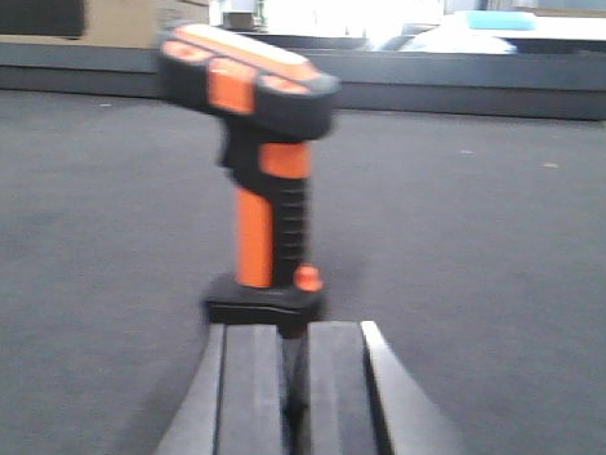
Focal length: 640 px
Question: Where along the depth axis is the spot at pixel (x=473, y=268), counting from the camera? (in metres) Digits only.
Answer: 0.486

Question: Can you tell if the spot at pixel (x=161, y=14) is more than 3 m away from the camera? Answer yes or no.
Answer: No.

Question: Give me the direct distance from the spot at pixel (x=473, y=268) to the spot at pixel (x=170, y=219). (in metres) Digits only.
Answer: 0.266

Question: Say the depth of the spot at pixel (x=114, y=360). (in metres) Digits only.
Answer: 0.383

